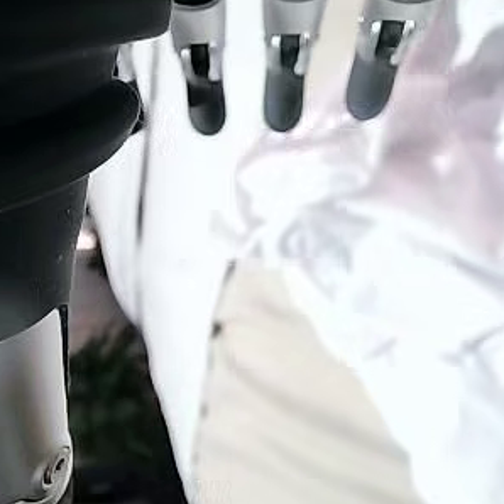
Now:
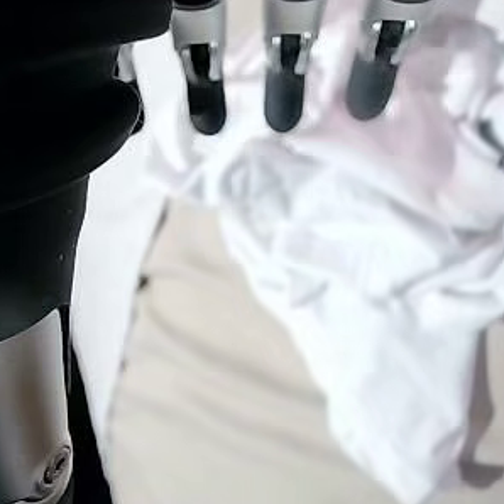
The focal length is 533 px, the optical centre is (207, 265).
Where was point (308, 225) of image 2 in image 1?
[370, 279]
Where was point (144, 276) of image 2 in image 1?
[217, 323]
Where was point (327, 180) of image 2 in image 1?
[383, 236]
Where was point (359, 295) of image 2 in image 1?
[431, 349]
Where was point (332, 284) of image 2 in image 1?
[401, 339]
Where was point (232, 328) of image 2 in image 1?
[307, 378]
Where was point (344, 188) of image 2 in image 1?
[402, 245]
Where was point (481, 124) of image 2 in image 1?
out of view
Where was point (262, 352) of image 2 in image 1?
[339, 403]
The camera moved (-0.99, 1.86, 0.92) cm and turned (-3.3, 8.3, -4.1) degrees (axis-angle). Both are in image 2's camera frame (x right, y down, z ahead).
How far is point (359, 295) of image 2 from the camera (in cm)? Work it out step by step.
Match in image 1: (431, 349)
Lens distortion: small
With the camera's turn undone = (431, 349) rotated by (3.3, -8.3, 4.1) degrees = (338, 327)
Parallax in y = 327 - 295 = 32 px
Pixels from centre = 327 - 265 = 62 px
Depth = (focal length × move down - pixels from centre × move ahead) / parallax = (533 × 1.86 - 62 × 0.92) / 32 = (991.38 - 57.04) / 32 = 934.34 / 32 = 29.2 cm
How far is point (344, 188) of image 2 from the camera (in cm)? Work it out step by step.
Match in image 1: (402, 245)
Lens distortion: small
With the camera's turn undone = (402, 245) rotated by (3.3, -8.3, 4.1) degrees = (321, 226)
Parallax in y = 226 - 188 = 38 px
Pixels from centre = 226 - 265 = -39 px
Depth = (focal length × move down - pixels from centre × move ahead) / parallax = (533 × 1.86 - (-39) × 0.92) / 38 = (991.38 - (-35.88)) / 38 = 1027.26 / 38 = 27.0 cm
